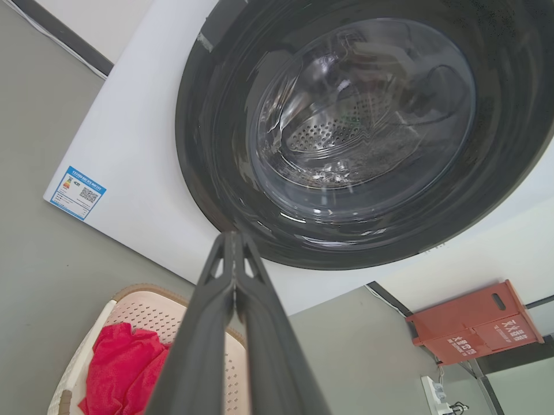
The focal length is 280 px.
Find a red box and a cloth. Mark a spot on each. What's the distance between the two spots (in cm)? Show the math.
Red box: at (478, 324), depth ≈ 109.8 cm
Cloth: at (129, 358), depth ≈ 41.5 cm
Offset in the image plane ≈ 117.5 cm
Depth offset = 109.8 − 41.5 = 68.3 cm
Total distance = √(offset in the image plane² + depth offset²) = √(117.5² + 68.3²) = 135.9 cm
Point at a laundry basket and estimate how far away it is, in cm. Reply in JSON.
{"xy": [144, 306], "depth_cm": 43.0}
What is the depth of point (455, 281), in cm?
114.9
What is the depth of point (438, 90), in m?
0.35
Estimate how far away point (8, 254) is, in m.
0.42
